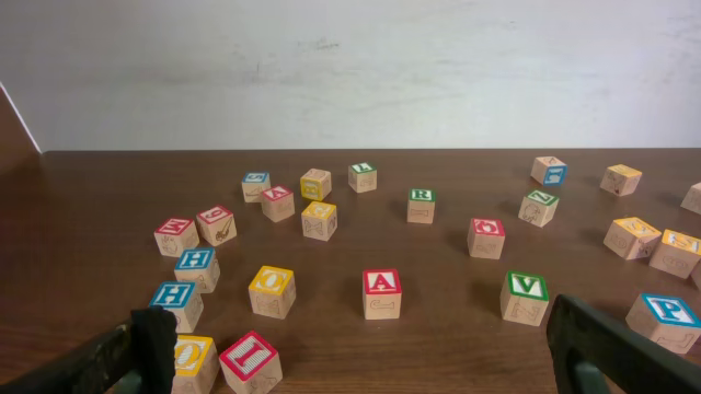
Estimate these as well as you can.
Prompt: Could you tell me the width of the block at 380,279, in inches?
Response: approximately 1.2 in

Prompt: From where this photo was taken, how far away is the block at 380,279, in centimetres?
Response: approximately 30.5 cm

